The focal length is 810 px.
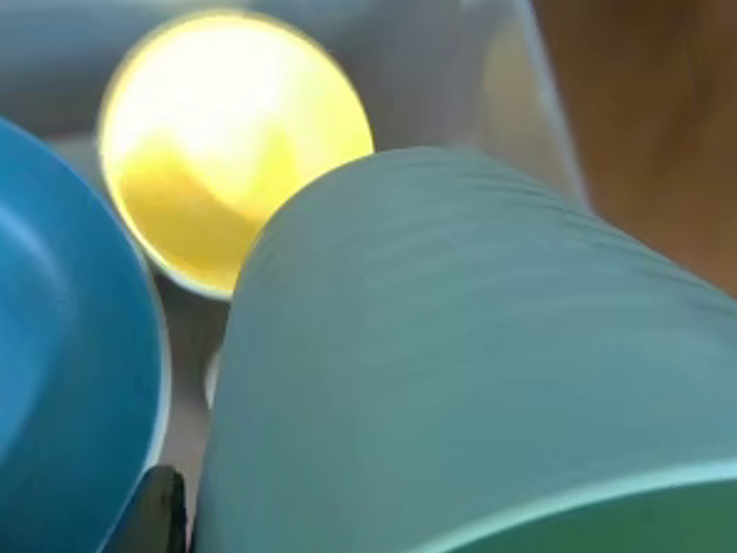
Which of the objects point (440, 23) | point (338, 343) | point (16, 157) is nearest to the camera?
point (338, 343)

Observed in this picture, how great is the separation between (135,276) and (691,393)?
0.270 meters

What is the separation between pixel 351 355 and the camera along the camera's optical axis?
3.40 inches

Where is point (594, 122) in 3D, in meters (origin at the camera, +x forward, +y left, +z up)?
(0.519, -0.134, 0.094)

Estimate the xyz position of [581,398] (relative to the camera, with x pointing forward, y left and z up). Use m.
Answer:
(0.071, -0.017, -0.010)

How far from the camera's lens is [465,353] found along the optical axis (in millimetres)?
81

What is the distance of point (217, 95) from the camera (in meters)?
0.363

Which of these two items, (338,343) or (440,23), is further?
(440,23)

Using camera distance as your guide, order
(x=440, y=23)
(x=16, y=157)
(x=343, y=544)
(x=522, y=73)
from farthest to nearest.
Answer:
(x=440, y=23) > (x=522, y=73) > (x=16, y=157) > (x=343, y=544)

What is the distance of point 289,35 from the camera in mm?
354

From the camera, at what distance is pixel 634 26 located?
548 millimetres

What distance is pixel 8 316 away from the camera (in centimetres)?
32.1

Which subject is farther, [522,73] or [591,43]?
[591,43]

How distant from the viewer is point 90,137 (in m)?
0.371

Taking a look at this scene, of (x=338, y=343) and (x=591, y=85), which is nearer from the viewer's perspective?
(x=338, y=343)

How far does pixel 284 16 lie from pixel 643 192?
27.0 cm

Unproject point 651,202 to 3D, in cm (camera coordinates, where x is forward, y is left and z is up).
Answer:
(52.9, -16.8, 4.7)

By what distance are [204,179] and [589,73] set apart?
268 mm

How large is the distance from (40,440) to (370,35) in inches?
9.58

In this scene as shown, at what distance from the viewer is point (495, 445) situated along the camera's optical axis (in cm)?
6.9

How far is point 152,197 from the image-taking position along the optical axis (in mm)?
362

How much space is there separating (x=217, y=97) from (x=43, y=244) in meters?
0.106

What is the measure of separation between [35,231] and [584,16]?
1.226 feet
